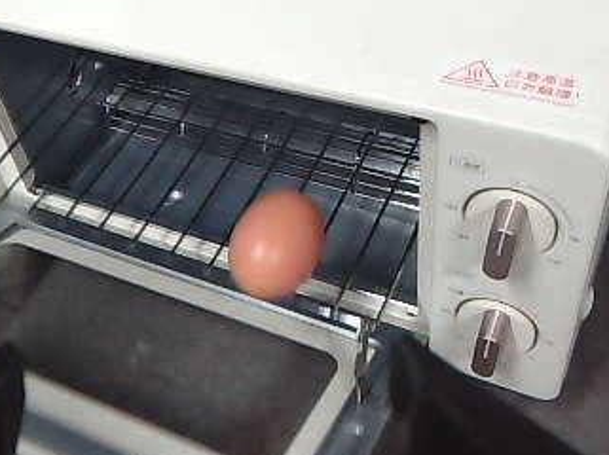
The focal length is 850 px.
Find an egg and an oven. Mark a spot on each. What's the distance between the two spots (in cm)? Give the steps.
Egg: at (276, 245), depth: about 42.3 cm
Oven: at (196, 23), depth: about 39.1 cm
Offset in the image plane: about 11.2 cm
Depth offset = 42.3 - 39.1 = 3.2 cm
Distance = sqrt(offset in the image plane^2 + depth offset^2) = sqrt(11.2^2 + 3.2^2) = 11.6 cm
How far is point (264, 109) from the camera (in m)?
0.601
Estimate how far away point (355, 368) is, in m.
0.437
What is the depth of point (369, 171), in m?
0.566
